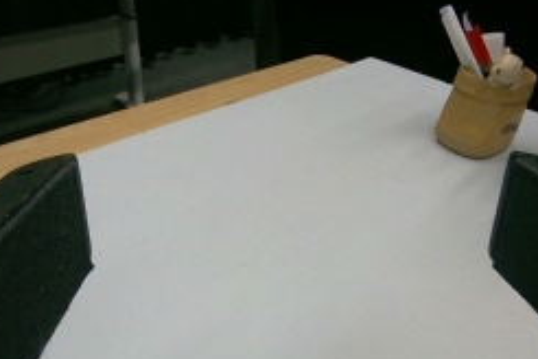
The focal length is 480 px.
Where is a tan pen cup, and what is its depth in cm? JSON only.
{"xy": [486, 106], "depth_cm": 44.4}
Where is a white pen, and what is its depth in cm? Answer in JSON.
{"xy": [447, 14], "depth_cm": 44.5}
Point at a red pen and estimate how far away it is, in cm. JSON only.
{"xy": [473, 31], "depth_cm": 43.6}
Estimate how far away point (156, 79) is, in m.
2.352
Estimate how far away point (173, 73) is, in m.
2.434
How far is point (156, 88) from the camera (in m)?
2.265
